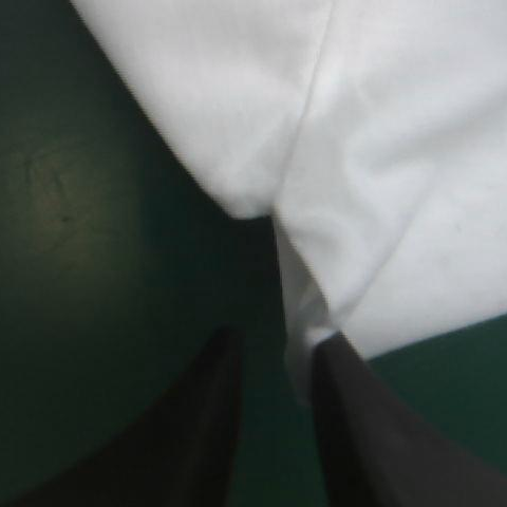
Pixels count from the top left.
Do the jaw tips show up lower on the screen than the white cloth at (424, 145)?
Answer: Yes.
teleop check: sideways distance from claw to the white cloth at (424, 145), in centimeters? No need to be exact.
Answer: 4 cm to the right.
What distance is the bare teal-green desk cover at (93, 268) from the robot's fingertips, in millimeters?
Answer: 69 mm.
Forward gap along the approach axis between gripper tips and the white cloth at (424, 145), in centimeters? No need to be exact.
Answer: 3 cm.
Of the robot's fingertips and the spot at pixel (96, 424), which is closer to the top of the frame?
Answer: The robot's fingertips.
